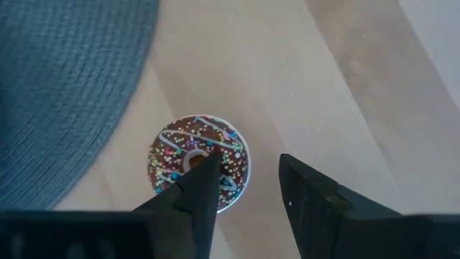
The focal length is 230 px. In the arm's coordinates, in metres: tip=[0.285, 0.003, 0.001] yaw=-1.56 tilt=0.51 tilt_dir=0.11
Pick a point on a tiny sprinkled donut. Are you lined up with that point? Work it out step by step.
Tiny sprinkled donut: at (198, 135)
Going straight down, the gripper lands at: (252, 169)
Error right in the picture ≈ -0.026 m
Error up in the picture ≈ 0.015 m
Picture right, in the arm's axes = (cos(yaw), sin(yaw)) = (cos(-1.56), sin(-1.56)) = (0.011, -1.000)
Picture up, in the arm's axes = (-sin(yaw), cos(yaw)) = (1.000, 0.011)
Move = error right * picture right + error up * picture up = -0.026 * (0.011, -1.000) + 0.015 * (1.000, 0.011) = (0.015, 0.026) m
Goal = tip + move = (0.285, 0.003) + (0.015, 0.026) = (0.300, 0.029) m
Distance to move = sqrt(0.015^2 + 0.026^2) = 0.030 m
Lined up (within 0.02 m)? 0.030 >= 0.02, so no
